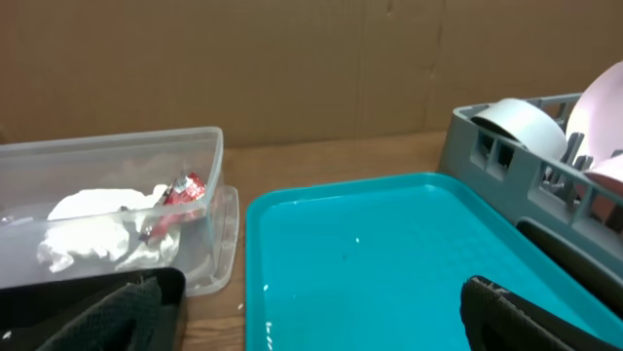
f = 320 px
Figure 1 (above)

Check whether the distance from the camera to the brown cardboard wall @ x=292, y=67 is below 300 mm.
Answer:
Nope
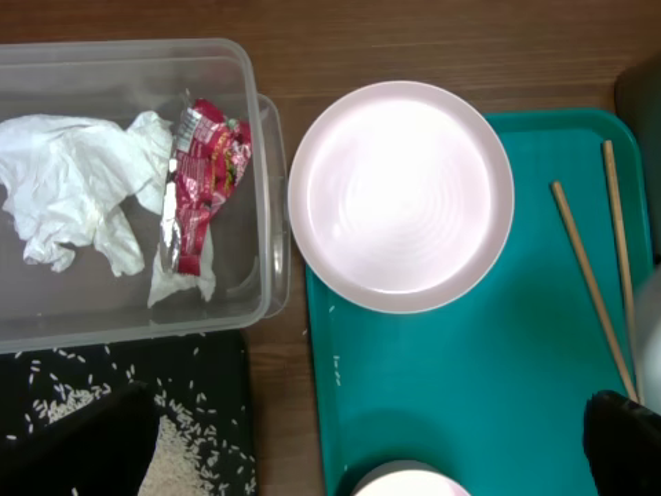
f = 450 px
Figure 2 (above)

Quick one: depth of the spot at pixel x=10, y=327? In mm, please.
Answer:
389 mm
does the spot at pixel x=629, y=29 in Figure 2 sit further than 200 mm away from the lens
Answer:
Yep
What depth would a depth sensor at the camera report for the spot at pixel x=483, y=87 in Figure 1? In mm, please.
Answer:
621 mm
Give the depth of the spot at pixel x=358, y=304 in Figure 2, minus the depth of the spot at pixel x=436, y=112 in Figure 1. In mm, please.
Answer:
-272 mm
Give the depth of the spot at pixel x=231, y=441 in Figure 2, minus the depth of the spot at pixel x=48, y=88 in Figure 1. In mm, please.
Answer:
-140 mm
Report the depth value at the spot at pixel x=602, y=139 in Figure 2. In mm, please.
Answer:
388 mm
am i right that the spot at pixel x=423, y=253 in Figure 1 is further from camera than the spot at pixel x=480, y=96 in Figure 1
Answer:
Nope
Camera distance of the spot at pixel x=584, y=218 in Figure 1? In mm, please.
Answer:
300 mm
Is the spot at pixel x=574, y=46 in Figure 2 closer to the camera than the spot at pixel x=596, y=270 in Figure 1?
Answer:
Nope
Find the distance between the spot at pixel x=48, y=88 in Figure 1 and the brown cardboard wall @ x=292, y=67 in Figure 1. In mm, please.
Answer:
410 mm
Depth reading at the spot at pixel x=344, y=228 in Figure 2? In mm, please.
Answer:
375 mm
